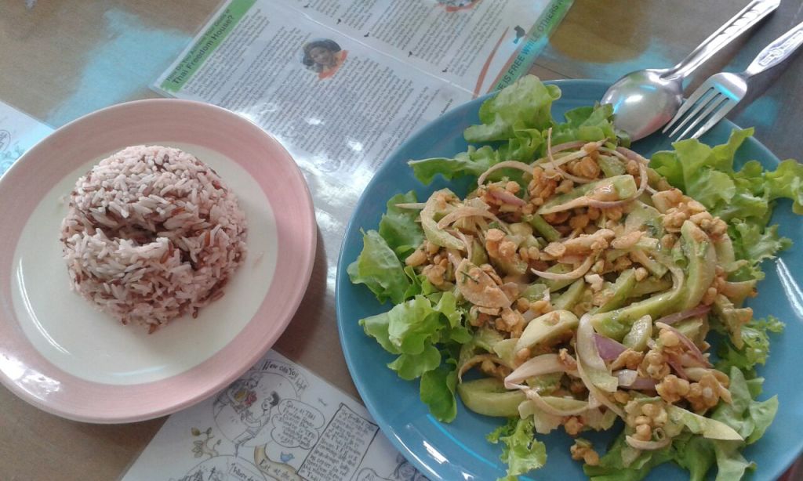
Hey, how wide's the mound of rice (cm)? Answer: approx. 10.5 cm
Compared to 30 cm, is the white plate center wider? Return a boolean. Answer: false
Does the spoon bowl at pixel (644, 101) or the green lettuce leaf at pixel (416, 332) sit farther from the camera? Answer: the spoon bowl
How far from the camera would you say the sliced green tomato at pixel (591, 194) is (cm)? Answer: approx. 45.9 cm
